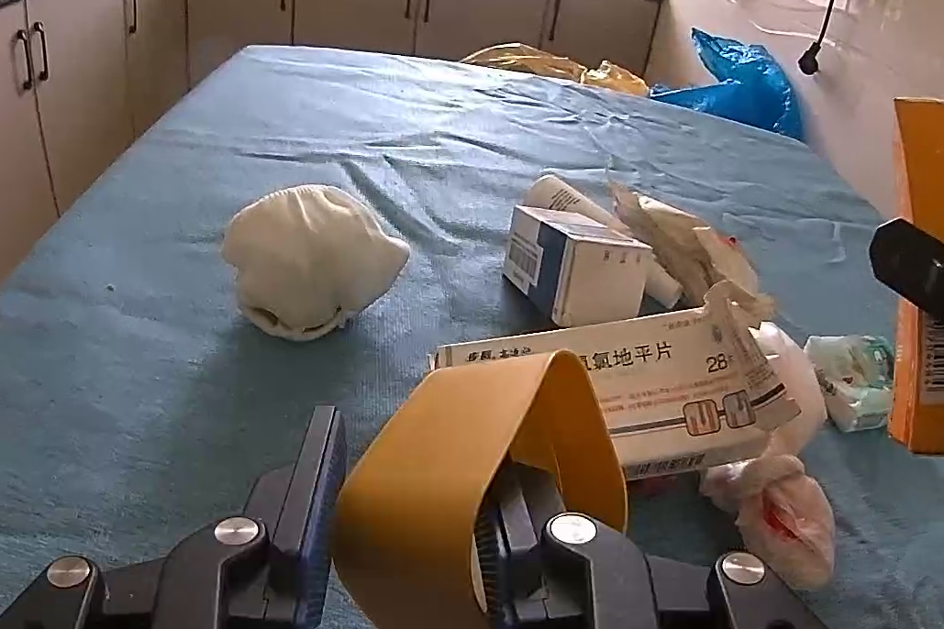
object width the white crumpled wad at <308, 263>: 6.0 cm
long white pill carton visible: Yes
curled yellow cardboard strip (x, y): <463, 515>
